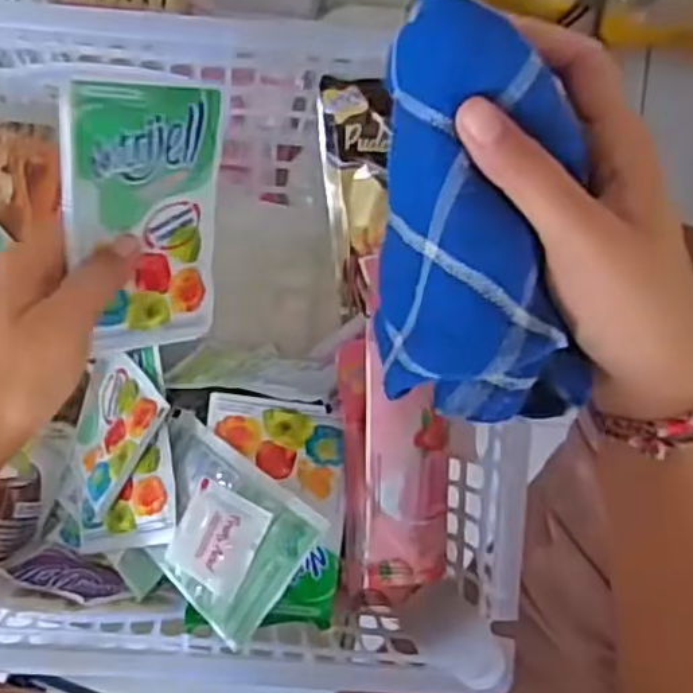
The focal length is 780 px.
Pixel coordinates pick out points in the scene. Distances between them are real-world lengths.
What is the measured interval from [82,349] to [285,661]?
0.186m

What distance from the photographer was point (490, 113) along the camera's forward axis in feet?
0.872

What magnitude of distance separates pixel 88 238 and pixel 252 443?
0.146 m

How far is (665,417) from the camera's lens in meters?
0.289

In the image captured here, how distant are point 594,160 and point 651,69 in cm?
60.3

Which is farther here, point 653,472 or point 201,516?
point 201,516

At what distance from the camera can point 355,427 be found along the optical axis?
1.334 ft

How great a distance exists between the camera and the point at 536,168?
265 millimetres

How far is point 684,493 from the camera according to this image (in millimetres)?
301

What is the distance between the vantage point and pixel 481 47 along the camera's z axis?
26.2 cm

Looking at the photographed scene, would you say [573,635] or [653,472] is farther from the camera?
[573,635]

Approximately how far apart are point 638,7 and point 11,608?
730 millimetres

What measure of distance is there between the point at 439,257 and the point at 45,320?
0.486 ft

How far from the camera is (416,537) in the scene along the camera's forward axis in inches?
15.77

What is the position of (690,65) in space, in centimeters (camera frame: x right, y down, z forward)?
(32.2, -26.3, 81.5)

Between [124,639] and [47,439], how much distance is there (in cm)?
13.2

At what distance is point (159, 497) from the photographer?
410 mm

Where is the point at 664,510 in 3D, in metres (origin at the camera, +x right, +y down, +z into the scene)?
(0.118, 0.064, 0.307)

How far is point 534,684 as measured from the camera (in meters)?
0.399

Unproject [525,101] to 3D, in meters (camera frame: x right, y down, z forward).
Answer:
(0.056, -0.078, 0.271)
